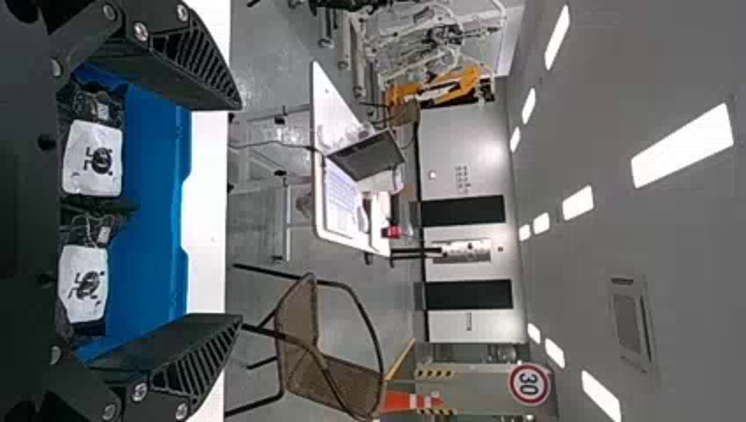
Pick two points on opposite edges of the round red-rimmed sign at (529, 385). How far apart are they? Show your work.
True span ≈ 45.8 cm
Edge pixels: (509, 385), (549, 385)
Apparent span = 549 - 509 = 40 px
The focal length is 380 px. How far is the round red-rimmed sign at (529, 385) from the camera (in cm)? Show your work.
Depth = focal length · true span / apparent span = 380 · 45.8 / 40 = 435.1 cm
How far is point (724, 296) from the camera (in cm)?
246.1
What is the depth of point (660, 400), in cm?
331.6
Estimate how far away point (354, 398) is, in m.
1.605
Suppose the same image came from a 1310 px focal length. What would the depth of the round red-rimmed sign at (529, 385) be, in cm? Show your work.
Depth = focal length · true span / apparent span = 1310 · 45.8 / 40 = 1499.9 cm
